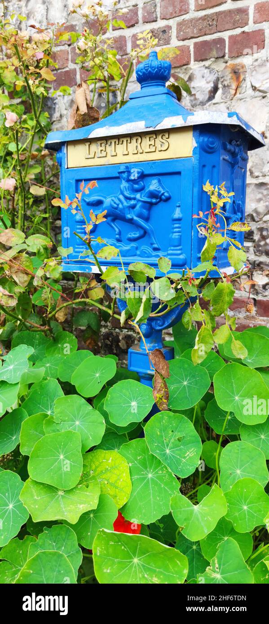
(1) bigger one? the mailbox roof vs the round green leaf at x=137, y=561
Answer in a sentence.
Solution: In actual size, the bigger of the round green leaf at x=137, y=561 and the mailbox roof is the mailbox roof.
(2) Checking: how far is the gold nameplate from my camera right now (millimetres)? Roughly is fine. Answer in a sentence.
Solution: The range from the camera to the gold nameplate is 1025 millimeters.
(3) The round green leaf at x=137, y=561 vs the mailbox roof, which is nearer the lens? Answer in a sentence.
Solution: Between the round green leaf at x=137, y=561 and the mailbox roof, the one closer to the camera is the round green leaf.
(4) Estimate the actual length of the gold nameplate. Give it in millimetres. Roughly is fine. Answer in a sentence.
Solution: Based on the photo, the length of the gold nameplate is estimated at 230 millimeters.
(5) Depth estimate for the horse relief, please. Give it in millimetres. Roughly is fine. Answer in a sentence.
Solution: The estimated depth of the horse relief from the camera is 1025 millimeters.
